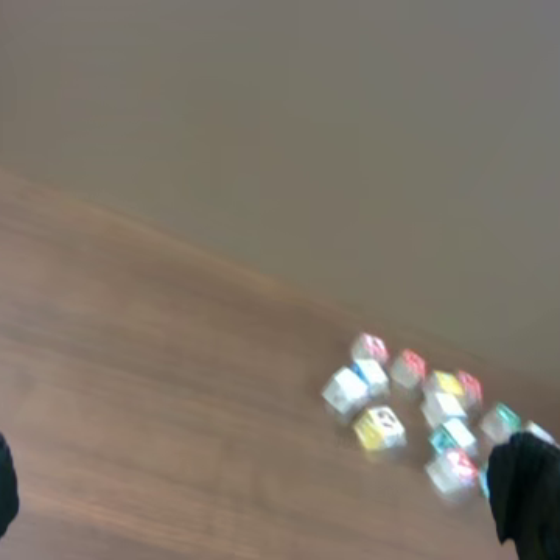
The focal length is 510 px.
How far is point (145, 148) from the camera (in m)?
0.591
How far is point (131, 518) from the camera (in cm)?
35.0
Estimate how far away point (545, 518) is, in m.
0.083
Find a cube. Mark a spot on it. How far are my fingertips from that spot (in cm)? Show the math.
Where the fingertips would meet: pixel (256, 460), depth ≈ 9.5 cm
Cube: pixel (378, 427), depth ≈ 48.5 cm
Ahead = object depth - fingertip depth = 48.5 - 9.5 = 39.0 cm
Right of the fingertips ≈ 11.4 cm
Down from the fingertips ≈ 10.6 cm
Distance = √(ahead² + right² + down²) = √(39.0² + 11.4² + 10.6²) = 42.0 cm
